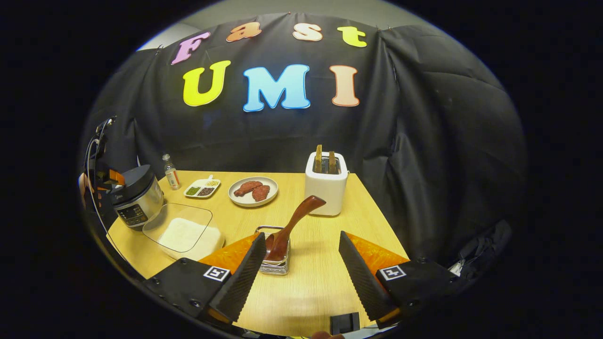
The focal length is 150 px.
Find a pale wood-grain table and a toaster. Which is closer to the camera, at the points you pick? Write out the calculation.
Pale wood-grain table: pixel (325, 282), depth ~ 24.0 cm
Toaster: pixel (326, 186), depth ~ 42.0 cm
Depths: 24.0 < 42.0
Closer: pale wood-grain table
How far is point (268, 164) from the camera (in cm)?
84.1
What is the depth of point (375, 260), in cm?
8.1
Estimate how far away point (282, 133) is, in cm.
78.7
